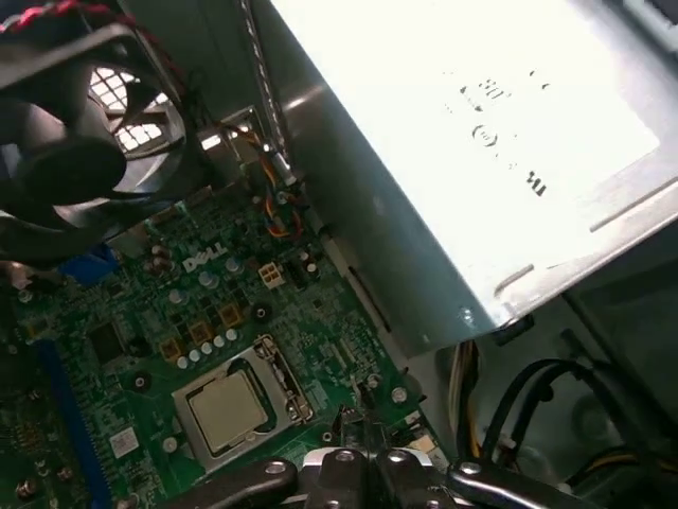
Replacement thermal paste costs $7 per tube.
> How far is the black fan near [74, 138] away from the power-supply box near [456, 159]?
0.131 m.
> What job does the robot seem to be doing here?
It looks like it's working inside an open desktop PC, perhaps assembling or taking it apart.
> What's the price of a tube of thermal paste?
A tube of thermal paste costs $7.
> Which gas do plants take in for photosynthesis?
Carbon dioxide.
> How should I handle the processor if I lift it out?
Hold it by the edges only.
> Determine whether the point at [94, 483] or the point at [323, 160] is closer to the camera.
The point at [323, 160].
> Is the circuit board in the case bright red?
No, it's green.
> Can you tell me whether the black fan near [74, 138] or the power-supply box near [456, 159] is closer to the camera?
The power-supply box.
